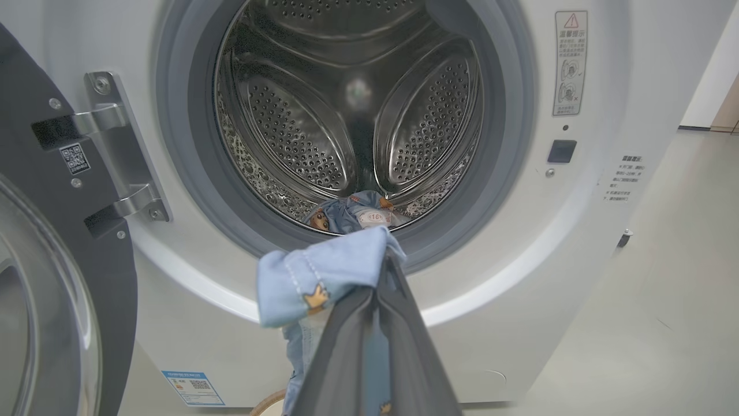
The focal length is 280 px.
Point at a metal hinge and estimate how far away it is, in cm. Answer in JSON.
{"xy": [106, 123], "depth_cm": 21.6}
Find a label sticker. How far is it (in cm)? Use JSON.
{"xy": [570, 21], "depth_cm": 20.8}
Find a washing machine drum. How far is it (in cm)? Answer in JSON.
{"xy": [355, 97], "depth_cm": 55.0}
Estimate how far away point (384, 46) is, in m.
0.494
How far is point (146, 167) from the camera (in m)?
0.250
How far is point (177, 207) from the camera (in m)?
0.279
